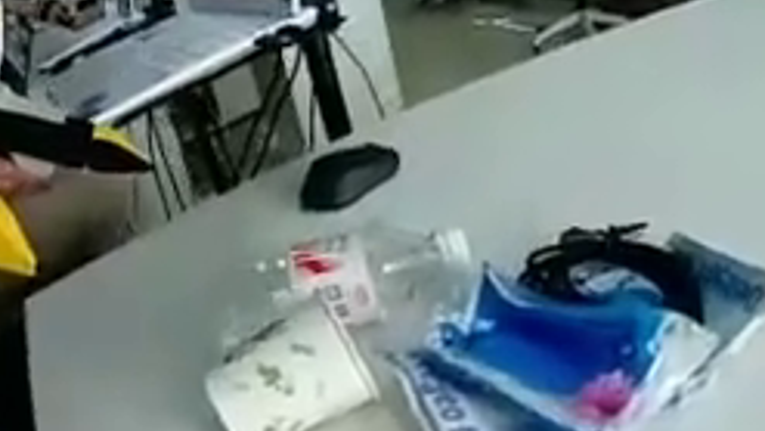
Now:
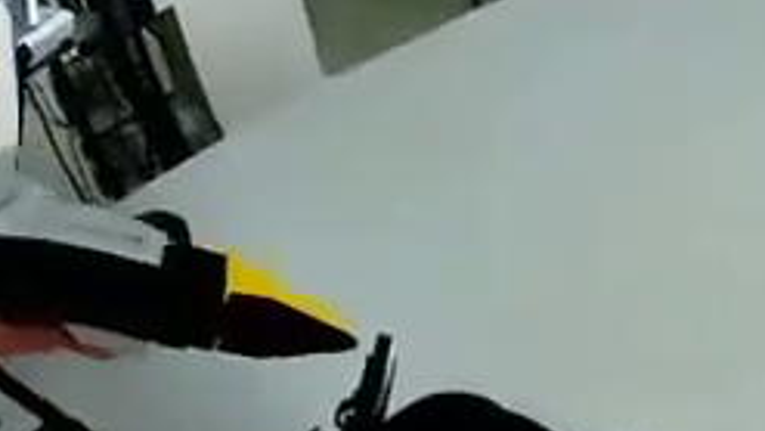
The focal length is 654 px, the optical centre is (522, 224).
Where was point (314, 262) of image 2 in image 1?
[491, 175]
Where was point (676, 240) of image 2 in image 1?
[707, 167]
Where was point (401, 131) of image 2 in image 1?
[533, 113]
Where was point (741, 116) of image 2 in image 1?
[750, 111]
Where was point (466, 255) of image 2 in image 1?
[586, 172]
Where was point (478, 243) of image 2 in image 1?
[593, 167]
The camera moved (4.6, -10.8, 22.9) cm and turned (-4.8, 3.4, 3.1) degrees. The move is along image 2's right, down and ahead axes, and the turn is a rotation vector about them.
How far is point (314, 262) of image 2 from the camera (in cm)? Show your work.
Match in image 1: (491, 175)
Lens distortion: too large to triangulate
Depth by eye ≈ 33.4 cm
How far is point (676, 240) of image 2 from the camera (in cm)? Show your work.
Match in image 1: (707, 167)
Lens distortion: small
With the camera's turn undone = (707, 167) rotated by (4.8, -3.4, -3.1) degrees = (663, 104)
Shift in y = 104 - 240 = -136 px
Pixels from centre = 104 - 224 = -120 px
Depth = (focal length * move down - pixels from centre * move ahead) / shift = (654 * (-10.8) - (-120) * 22.9) / (-136) = (-7063.2 - (-2748)) / (-136) = -4315.2 / (-136) = 31.7 cm
